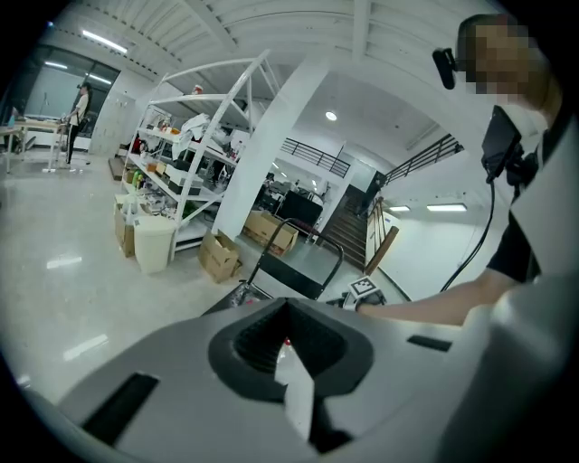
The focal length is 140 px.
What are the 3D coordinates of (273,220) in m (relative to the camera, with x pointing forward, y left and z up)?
(1.947, 0.194, 0.172)

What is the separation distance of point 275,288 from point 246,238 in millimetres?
681

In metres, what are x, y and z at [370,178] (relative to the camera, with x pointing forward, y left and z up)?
(7.130, -4.960, 3.203)

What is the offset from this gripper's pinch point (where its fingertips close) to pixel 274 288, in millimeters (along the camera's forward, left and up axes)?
(1368, 151, -590)

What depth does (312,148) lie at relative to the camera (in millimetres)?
6526

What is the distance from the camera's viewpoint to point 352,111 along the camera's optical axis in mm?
4331

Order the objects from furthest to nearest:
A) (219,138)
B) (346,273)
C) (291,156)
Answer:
(291,156), (346,273), (219,138)

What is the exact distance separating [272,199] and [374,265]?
2962mm

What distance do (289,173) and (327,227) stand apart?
19.947 ft

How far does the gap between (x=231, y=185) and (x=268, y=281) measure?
3.695ft

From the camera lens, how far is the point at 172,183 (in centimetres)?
87.2

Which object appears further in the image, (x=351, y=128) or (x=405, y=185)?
(x=351, y=128)

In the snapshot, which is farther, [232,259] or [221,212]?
[221,212]

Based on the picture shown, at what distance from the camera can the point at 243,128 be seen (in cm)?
130.0

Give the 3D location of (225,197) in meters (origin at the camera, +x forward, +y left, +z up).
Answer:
(1.287, 0.617, 0.349)

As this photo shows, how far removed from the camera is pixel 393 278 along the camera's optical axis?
11.207 ft

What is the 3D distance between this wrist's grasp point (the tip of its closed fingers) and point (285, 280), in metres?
0.903

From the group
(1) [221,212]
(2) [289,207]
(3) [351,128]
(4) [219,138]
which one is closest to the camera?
(4) [219,138]

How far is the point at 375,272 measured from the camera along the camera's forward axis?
11.878ft

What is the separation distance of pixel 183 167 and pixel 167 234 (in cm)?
59.9

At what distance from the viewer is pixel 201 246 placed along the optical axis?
49.21 inches

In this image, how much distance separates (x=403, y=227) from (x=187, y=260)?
19.563 ft

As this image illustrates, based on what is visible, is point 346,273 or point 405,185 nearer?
point 346,273

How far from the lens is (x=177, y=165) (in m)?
0.918

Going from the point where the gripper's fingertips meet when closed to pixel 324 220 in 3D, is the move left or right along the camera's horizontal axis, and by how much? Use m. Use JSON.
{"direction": "right", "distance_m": 0.832}

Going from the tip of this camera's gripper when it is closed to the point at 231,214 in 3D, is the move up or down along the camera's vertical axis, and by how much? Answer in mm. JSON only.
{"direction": "up", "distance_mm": 228}

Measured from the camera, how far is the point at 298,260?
69.75 inches
